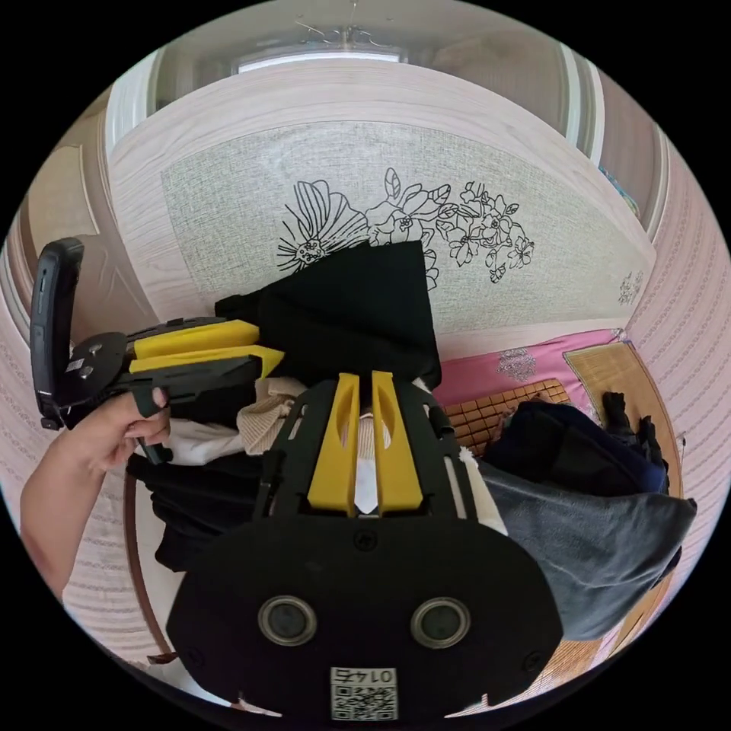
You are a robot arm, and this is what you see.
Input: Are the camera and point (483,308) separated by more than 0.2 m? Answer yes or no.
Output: Yes
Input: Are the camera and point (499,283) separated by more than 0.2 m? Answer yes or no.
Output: Yes
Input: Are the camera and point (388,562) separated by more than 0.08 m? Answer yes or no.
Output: No
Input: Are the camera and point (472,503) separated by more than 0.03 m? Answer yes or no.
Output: Yes
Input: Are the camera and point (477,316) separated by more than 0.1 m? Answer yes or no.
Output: Yes
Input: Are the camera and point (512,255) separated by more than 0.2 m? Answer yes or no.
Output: Yes
